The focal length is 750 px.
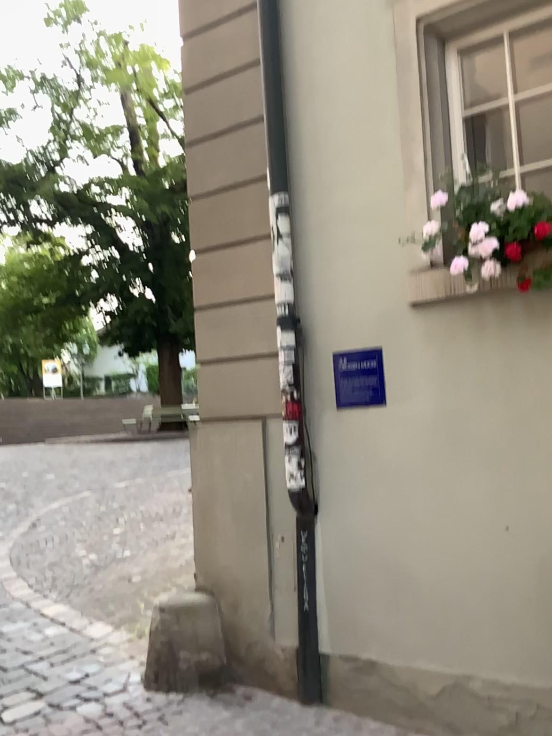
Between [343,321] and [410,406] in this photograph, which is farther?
[343,321]

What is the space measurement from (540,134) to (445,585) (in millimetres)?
2047

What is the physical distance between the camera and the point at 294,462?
3694mm

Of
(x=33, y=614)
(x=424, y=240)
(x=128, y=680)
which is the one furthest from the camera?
(x=33, y=614)

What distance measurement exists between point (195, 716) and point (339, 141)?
9.38 ft

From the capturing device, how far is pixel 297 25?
3895 mm

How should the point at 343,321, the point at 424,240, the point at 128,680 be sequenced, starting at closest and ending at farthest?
the point at 424,240
the point at 343,321
the point at 128,680

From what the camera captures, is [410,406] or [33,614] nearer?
[410,406]

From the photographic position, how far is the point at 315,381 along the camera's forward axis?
3757mm

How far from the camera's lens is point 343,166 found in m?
3.72

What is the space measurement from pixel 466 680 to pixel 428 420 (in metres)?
1.14

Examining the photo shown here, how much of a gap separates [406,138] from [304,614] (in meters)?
2.35

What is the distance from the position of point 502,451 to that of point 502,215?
992mm

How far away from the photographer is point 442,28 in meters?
3.58

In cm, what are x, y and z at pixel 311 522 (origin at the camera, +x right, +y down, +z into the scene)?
(18, 76, 369)

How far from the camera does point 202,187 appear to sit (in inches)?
167

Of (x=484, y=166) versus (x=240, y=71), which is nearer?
(x=484, y=166)

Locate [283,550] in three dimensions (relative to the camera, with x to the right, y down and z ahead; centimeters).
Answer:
(4, 93, 384)

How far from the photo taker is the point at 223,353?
13.5ft

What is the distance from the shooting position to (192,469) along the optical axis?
13.7 ft

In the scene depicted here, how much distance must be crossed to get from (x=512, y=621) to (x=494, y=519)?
0.43 metres

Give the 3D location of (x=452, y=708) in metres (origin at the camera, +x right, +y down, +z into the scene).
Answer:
(0.77, 1.49, 3.27)

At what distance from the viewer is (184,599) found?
13.6ft
